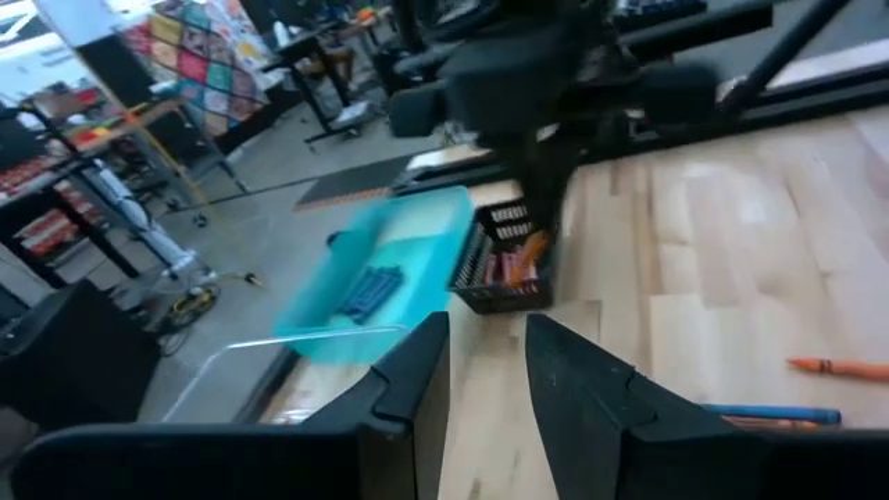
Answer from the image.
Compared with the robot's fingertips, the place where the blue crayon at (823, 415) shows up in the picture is lower.
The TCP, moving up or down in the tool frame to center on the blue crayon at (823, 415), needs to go 14 cm down.
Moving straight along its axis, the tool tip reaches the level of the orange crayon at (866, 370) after 16 cm.
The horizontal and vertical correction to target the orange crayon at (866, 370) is 27 cm to the right and 12 cm down.
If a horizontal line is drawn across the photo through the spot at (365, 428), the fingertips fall above it.
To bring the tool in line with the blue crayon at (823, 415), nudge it right.
